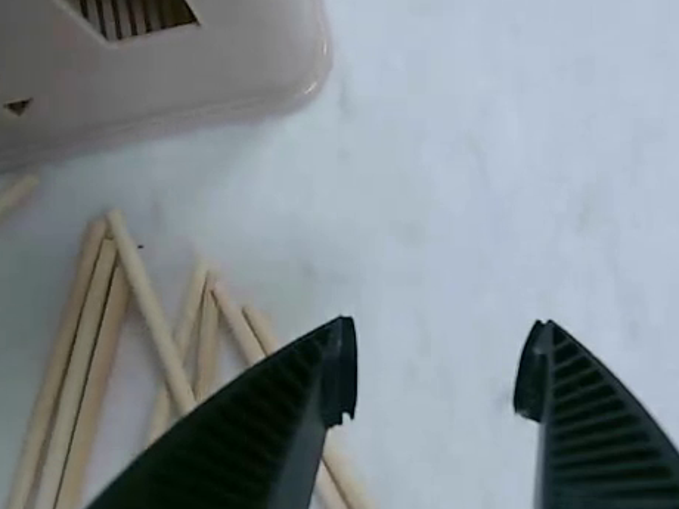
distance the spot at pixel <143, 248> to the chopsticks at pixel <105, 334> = 0.028 m
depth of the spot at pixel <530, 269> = 0.198 m
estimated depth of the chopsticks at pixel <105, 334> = 0.207 m
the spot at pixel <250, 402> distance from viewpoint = 0.108 m
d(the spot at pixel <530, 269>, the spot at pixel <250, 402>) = 0.117 m
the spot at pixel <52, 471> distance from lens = 0.203 m
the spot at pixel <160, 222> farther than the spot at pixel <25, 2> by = 0.076 m
